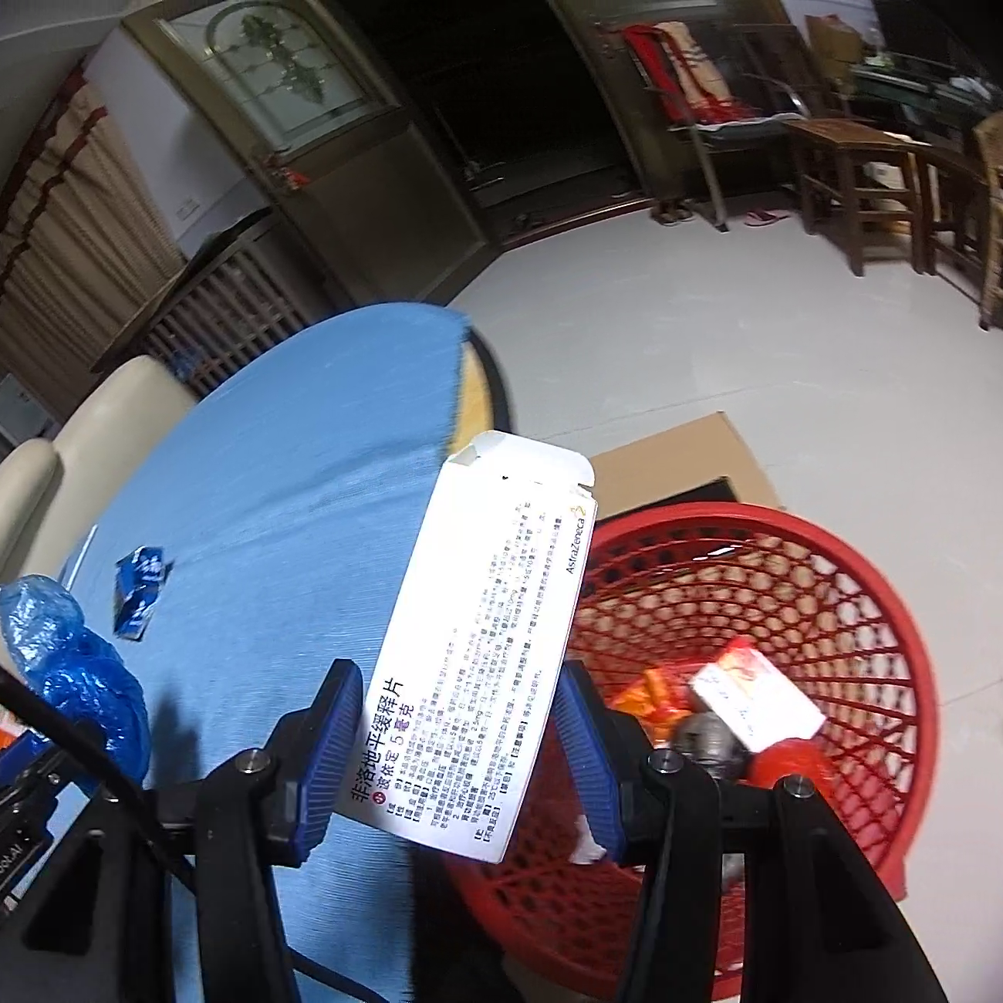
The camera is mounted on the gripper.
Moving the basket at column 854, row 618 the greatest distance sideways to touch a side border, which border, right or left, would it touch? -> Left.
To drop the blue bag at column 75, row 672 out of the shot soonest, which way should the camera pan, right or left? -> Right.
